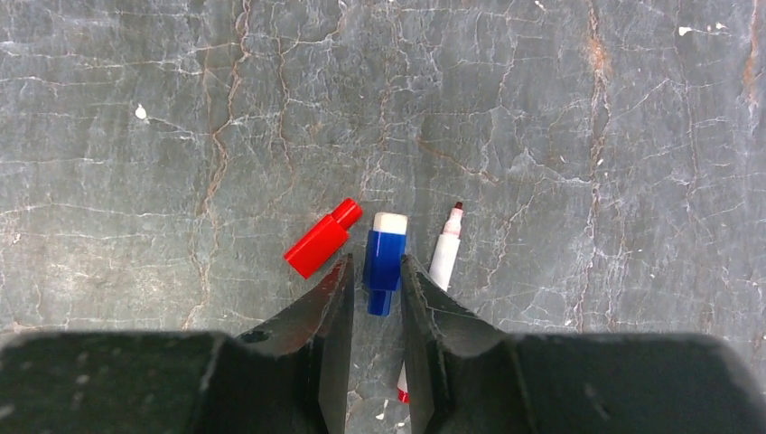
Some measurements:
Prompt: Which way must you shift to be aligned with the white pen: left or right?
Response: right

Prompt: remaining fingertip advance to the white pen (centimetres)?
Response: about 1.0 cm

